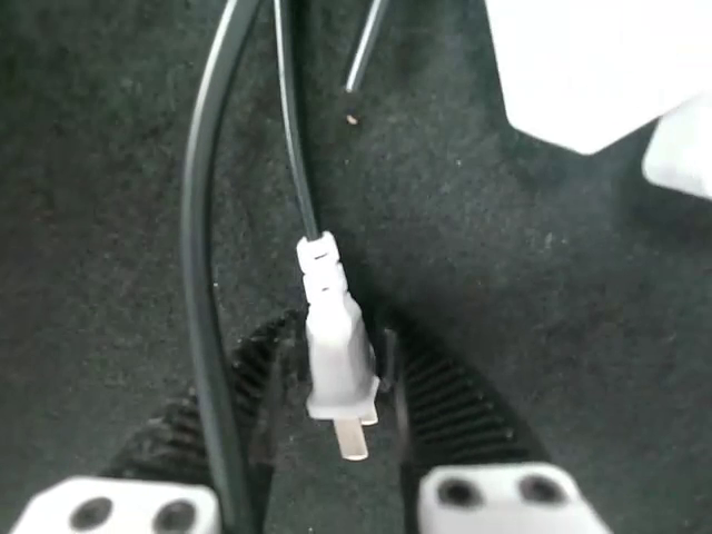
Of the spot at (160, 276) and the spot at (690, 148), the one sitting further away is the spot at (160, 276).
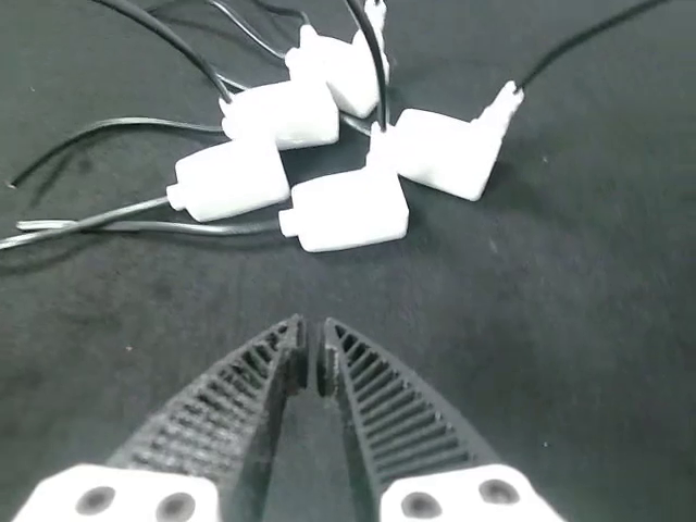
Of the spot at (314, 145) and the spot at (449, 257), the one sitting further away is the spot at (314, 145).
